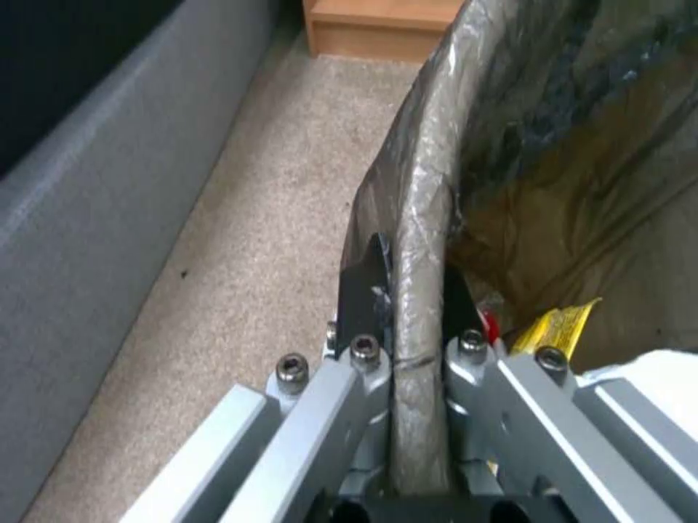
What's the range from the camera to the spot at pixel (352,129) (cm)? 59.2
Tell me the distance from the camera to the spot at pixel (151,462). (in cm) 36.3
Tell me which of the spot at pixel (76,157) and the spot at pixel (177,58) is more distant from the lens. spot at pixel (177,58)
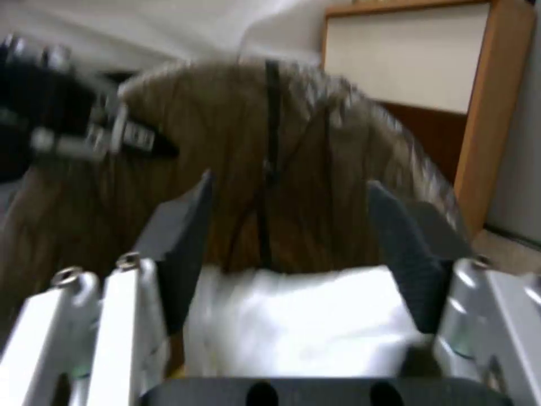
What's the range from the camera to the spot at pixel (508,176) (cm)? 73.7
Tell me the distance from the camera to the spot at pixel (473,20). (in cm) 48.1
Tell me which of the spot at pixel (428,64) and the spot at pixel (517,226) is more distant from the lens. spot at pixel (517,226)
